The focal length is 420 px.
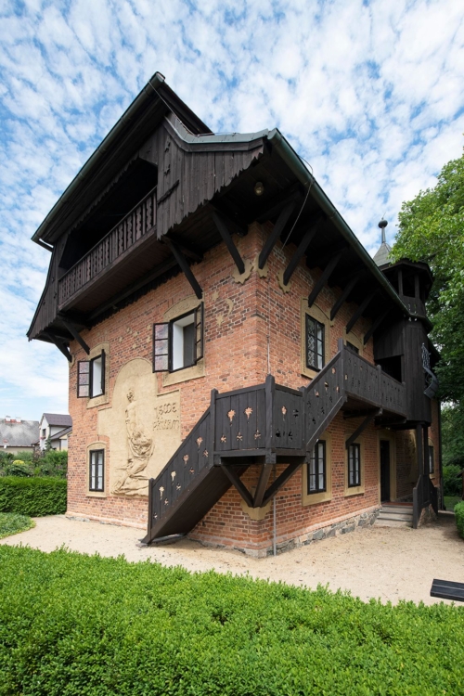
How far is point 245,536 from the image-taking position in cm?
816

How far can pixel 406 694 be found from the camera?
237 centimetres

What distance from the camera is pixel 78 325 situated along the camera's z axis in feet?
47.8

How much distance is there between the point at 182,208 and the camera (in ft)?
27.5

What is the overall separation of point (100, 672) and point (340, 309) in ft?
35.4

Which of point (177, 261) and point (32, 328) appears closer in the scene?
point (177, 261)

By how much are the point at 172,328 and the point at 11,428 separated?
187 ft

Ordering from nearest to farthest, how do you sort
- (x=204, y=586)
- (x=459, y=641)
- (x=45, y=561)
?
(x=459, y=641)
(x=204, y=586)
(x=45, y=561)

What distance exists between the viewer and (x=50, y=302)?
14.1m

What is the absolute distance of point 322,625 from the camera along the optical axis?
3.33 meters

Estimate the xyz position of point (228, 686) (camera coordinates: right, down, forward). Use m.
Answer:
(-0.02, 2.12, 2.63)

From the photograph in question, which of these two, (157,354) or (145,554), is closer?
(145,554)

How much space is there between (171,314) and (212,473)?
452 centimetres

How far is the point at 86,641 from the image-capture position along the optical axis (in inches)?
133

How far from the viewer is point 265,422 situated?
267 inches

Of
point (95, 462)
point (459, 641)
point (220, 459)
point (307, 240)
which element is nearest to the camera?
point (459, 641)

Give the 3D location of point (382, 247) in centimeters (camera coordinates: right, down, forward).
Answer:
(631, -421, 1753)

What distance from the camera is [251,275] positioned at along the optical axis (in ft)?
28.5

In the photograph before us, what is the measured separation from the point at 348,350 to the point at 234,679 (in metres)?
7.65

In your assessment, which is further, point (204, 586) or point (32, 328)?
point (32, 328)

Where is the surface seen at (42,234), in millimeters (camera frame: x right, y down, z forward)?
(-6359, -3809, 14047)

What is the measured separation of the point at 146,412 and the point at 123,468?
77.9 inches

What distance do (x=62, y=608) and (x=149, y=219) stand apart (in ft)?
25.9
